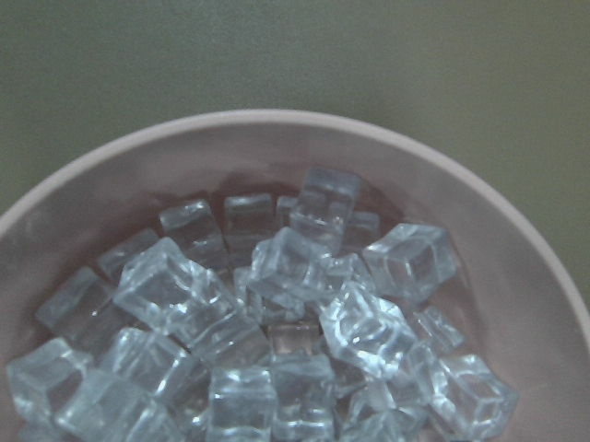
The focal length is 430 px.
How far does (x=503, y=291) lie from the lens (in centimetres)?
14.8

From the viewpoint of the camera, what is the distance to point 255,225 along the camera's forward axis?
179mm

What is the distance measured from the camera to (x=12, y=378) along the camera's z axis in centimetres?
14.7

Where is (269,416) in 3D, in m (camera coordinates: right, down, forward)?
(-0.010, 0.072, 0.155)

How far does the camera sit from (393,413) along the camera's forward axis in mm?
158

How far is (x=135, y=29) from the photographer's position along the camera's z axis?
0.206m

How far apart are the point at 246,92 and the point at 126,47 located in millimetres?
61

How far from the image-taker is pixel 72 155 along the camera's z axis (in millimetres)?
208

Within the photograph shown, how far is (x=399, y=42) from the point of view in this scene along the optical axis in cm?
21.4

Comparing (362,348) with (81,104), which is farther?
(81,104)

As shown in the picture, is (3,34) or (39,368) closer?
(39,368)

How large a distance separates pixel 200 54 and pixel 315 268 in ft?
0.401

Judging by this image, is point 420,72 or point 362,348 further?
point 420,72

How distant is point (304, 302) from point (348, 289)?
2.2 cm

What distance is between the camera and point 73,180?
11.3cm

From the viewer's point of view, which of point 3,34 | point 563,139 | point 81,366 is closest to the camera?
point 81,366

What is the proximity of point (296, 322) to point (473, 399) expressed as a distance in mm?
75

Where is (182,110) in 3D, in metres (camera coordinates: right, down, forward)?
(-0.056, -0.054, 0.210)

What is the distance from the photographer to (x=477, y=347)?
0.583 ft

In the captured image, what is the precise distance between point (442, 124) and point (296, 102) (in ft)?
0.249

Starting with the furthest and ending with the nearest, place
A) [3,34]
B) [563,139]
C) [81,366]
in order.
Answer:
[563,139], [3,34], [81,366]

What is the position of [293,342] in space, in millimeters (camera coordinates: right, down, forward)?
(-1, 53, 185)

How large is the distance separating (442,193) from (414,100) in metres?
0.100
